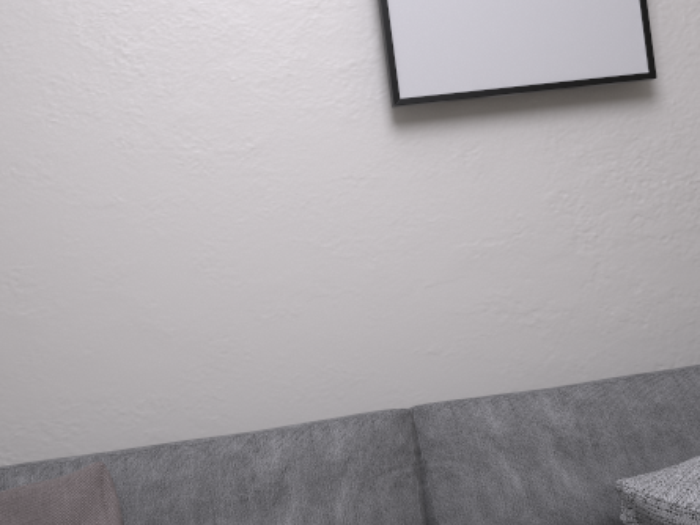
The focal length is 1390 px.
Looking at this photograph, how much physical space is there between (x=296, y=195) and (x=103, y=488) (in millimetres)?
780

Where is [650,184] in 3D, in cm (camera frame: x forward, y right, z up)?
(303, 65, 17)

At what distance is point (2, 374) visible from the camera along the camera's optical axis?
2.80 meters

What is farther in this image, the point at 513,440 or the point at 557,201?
the point at 557,201

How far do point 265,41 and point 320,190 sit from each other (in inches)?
13.0

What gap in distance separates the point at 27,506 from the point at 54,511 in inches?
2.1

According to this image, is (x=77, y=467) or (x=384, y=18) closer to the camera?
(x=77, y=467)

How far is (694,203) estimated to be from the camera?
9.97 ft

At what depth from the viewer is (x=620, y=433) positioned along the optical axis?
263cm

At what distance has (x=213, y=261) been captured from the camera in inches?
113

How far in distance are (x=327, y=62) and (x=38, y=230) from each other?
0.69 meters

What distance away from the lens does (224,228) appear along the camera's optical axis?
2.88 m

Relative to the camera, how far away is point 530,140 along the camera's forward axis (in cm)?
299

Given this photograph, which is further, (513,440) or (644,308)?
(644,308)

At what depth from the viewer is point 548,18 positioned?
2936mm

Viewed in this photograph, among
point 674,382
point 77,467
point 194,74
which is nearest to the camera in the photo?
point 77,467

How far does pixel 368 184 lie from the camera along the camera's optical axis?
2.93 meters

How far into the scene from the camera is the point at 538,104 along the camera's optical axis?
9.82 feet

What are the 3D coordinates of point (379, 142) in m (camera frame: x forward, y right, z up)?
(2.94, 0.06, 0.25)

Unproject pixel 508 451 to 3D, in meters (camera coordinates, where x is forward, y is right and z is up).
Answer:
(2.60, 0.30, -0.35)

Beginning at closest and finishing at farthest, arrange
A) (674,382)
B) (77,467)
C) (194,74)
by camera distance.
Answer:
(77,467), (674,382), (194,74)

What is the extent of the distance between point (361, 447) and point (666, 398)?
0.61 m

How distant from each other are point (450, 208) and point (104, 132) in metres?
0.74
